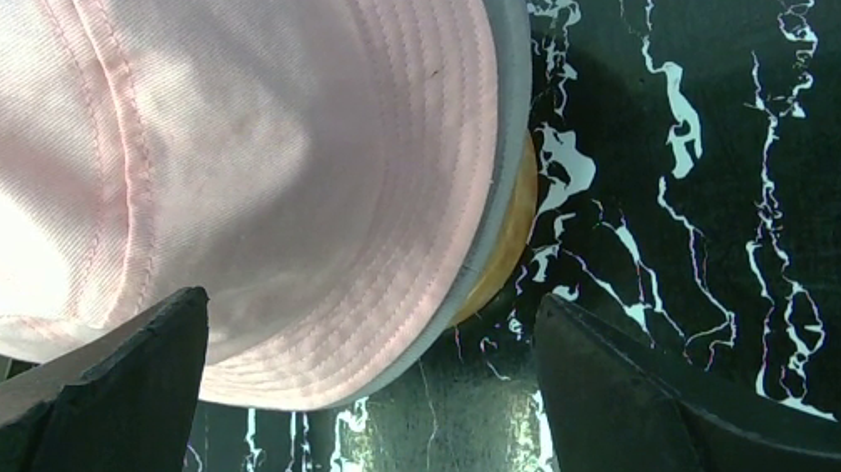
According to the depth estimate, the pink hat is 0.150 metres from the camera.
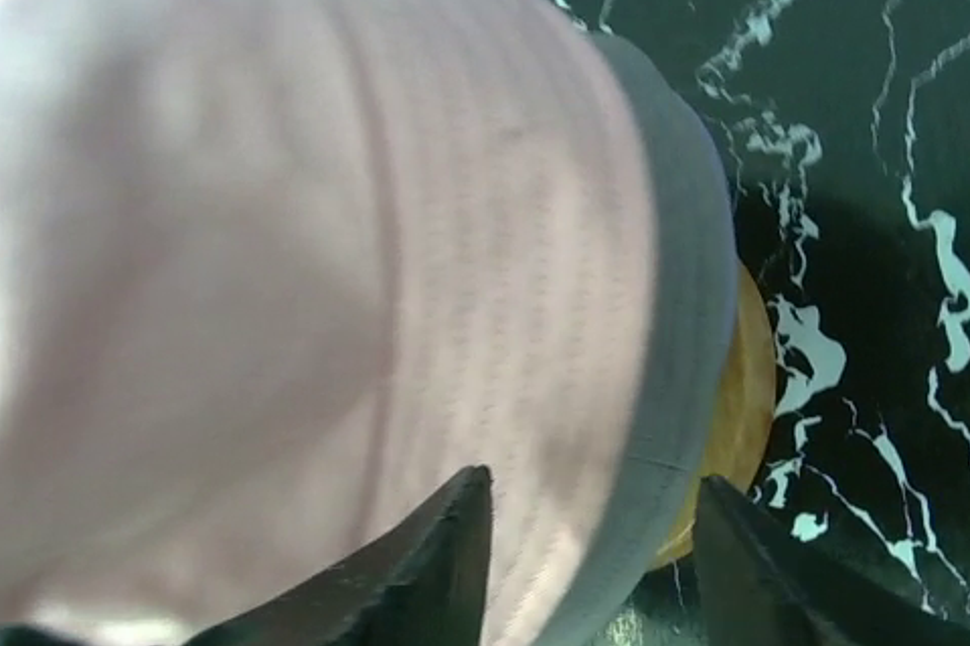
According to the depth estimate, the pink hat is 0.148 metres from the camera.
